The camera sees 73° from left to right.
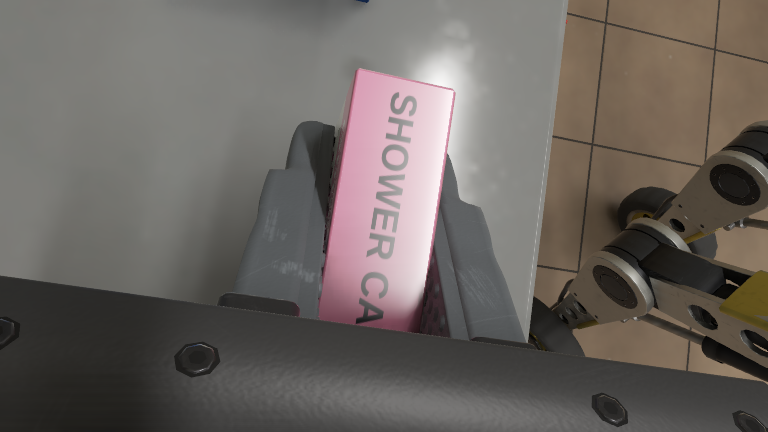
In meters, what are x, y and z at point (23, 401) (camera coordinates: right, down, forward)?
(-0.034, 0.018, 0.049)

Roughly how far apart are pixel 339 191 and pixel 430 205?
0.019m

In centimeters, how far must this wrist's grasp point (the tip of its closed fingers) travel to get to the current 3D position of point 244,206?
10.7

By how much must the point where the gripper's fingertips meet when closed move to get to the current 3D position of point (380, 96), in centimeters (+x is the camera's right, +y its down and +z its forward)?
(0.4, -0.9, -4.5)

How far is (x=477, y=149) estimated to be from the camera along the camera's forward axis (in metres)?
0.262

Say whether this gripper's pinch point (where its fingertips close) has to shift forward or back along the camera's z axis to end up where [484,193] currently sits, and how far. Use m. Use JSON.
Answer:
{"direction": "forward", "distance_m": 0.109}

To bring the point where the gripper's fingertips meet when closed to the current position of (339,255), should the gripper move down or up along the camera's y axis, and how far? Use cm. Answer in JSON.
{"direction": "down", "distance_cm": 2.3}

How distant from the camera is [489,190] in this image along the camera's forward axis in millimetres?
262

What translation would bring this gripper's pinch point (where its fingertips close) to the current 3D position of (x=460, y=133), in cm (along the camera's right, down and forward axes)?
(4.3, -2.6, 10.9)

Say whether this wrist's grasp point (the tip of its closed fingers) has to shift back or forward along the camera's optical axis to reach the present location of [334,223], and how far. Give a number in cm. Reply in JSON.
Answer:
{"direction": "back", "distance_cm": 4.9}

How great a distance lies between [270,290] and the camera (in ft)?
0.282

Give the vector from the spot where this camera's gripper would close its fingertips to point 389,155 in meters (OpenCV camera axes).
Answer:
(0.006, 0.003, -0.046)

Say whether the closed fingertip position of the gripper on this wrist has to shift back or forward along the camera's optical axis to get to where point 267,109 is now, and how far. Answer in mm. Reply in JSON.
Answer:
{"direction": "forward", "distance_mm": 94}

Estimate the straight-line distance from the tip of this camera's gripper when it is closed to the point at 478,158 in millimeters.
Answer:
123

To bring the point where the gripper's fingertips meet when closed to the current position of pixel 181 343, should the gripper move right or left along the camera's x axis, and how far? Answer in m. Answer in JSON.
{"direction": "left", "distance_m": 0.018}

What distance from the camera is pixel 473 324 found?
0.090 meters

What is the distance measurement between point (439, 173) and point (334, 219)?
0.024 meters

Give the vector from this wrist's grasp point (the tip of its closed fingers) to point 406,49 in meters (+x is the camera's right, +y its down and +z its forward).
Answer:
(0.016, -0.068, 0.108)

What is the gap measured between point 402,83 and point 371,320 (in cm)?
4.9

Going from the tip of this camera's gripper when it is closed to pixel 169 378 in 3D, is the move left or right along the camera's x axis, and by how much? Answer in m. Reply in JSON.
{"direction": "left", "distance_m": 0.018}
